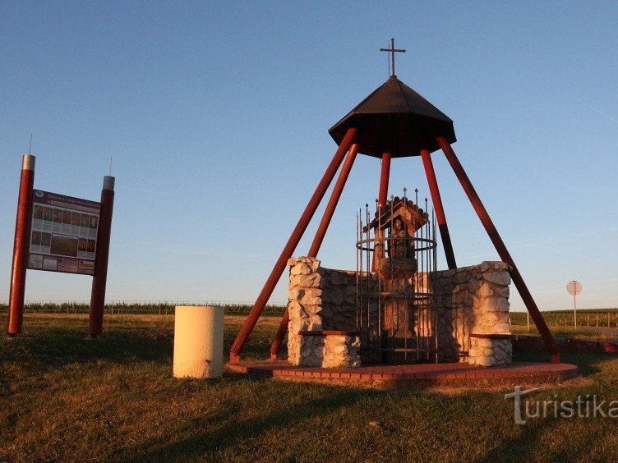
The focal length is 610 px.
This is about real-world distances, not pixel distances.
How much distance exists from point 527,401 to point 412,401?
1.47m

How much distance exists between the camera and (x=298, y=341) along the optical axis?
34.8 ft

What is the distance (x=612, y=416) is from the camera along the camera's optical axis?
23.9 ft

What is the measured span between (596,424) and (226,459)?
166 inches

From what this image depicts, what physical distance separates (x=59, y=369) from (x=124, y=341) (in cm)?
434

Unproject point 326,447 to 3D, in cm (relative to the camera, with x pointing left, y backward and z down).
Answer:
(-18, -615, 217)

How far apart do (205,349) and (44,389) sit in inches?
88.9

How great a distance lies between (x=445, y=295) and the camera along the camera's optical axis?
1163 centimetres

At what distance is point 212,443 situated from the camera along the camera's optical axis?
6.30m

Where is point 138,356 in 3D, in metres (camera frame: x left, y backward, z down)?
(3.46, -12.58, 2.55)

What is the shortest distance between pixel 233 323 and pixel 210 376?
1625 centimetres

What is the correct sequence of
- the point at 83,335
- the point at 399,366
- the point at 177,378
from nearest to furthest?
the point at 177,378
the point at 399,366
the point at 83,335

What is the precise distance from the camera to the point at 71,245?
14.0 m

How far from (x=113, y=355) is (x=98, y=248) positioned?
308 centimetres

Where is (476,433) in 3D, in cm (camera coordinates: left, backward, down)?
(-178, -650, 215)

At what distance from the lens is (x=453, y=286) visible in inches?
490

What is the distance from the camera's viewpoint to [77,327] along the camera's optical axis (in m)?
17.5

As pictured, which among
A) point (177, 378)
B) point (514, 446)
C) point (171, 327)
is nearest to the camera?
point (514, 446)

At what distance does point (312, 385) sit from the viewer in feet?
29.5

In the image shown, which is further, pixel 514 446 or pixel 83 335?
pixel 83 335

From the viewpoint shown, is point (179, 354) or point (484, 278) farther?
point (484, 278)

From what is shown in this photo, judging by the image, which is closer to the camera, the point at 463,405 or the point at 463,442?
the point at 463,442

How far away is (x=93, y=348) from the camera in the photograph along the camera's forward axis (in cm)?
1232
